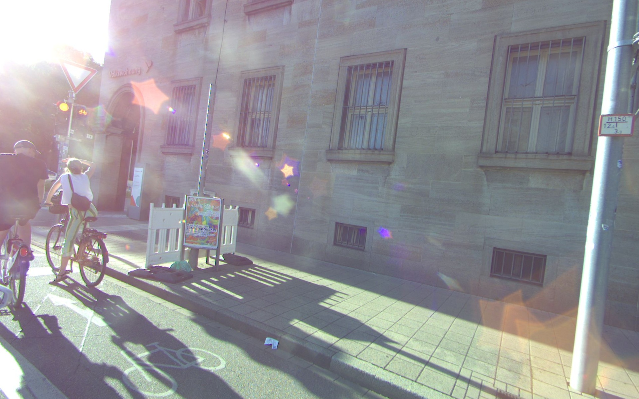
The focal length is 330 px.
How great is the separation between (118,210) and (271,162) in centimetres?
952

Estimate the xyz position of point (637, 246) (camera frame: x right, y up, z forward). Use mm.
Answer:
(4866, -562, 5050)

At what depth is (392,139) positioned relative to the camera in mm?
7123

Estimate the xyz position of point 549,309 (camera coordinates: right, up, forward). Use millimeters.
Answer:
(3854, -1631, 5534)

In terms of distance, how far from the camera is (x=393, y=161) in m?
7.07

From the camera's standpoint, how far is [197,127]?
34.6 ft

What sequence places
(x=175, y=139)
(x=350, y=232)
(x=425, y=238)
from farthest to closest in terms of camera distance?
1. (x=175, y=139)
2. (x=350, y=232)
3. (x=425, y=238)

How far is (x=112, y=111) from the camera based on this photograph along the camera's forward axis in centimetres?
1356

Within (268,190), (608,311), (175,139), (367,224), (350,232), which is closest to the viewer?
(608,311)

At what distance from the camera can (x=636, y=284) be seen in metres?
5.03

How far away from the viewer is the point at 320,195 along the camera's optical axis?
8033mm

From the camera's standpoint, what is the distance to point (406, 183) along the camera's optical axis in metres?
6.96

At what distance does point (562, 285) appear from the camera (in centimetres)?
551

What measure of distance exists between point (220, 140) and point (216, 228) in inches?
193

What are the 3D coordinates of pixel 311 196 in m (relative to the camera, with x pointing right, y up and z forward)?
(-0.24, 0.30, 8.18)

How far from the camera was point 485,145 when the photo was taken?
6.18 metres

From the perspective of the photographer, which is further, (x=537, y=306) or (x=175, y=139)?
(x=175, y=139)

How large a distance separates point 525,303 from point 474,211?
175 centimetres

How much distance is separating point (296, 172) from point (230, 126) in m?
2.82

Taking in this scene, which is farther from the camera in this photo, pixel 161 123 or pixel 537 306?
pixel 161 123

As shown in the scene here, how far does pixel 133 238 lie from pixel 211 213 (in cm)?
406

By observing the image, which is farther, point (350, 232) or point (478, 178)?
point (350, 232)

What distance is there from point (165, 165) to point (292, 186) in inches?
216
